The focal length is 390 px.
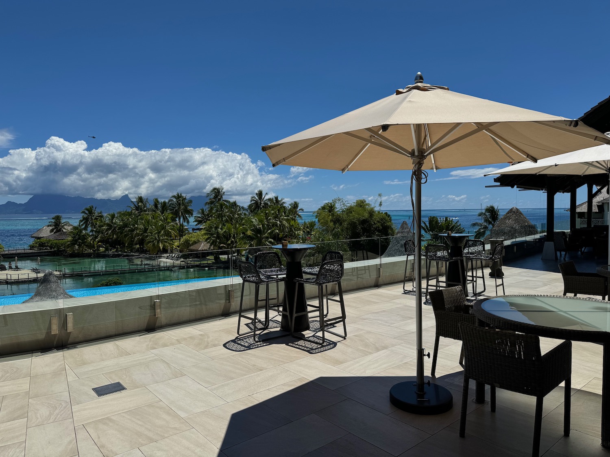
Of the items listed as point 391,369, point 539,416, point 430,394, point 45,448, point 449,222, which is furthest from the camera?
point 449,222

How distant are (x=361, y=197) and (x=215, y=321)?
5515cm

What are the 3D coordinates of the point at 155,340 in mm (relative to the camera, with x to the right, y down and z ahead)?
(-1902, 1428, 4938)

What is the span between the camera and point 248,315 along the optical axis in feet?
19.9

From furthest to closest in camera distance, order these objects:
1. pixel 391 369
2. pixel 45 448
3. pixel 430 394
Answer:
pixel 391 369
pixel 430 394
pixel 45 448

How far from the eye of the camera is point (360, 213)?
1938 inches

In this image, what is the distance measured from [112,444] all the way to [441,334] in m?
2.62

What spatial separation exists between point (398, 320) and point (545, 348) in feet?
6.25

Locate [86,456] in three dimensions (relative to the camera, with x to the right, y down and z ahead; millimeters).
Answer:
(-1371, 1431, 2434)

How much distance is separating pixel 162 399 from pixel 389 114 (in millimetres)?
2853

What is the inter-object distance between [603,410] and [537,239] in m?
13.2

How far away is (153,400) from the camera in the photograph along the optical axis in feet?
10.6

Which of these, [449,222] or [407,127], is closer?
[407,127]

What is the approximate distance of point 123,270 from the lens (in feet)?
18.5

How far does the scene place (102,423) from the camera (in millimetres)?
2863

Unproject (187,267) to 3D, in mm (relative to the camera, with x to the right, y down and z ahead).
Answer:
(-1811, 594, 5969)

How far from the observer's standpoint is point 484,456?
2305 millimetres

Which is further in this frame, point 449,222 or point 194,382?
point 449,222

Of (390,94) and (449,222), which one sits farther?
(449,222)

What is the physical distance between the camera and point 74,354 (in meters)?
4.47

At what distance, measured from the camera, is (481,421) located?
2740mm

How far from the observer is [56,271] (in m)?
5.30

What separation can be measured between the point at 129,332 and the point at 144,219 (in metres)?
53.1
